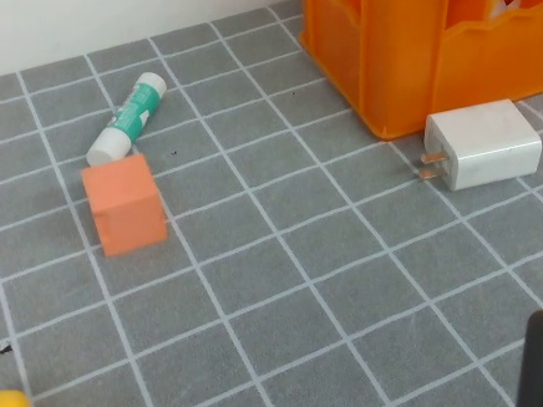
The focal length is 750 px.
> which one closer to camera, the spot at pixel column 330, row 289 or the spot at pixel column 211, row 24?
spot at pixel column 330, row 289
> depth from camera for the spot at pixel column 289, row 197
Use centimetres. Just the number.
44.8
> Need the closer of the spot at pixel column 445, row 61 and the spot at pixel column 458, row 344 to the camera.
spot at pixel column 458, row 344
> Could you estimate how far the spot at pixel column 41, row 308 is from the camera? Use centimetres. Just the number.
39.9
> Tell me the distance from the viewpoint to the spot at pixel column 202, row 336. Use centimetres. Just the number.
38.2
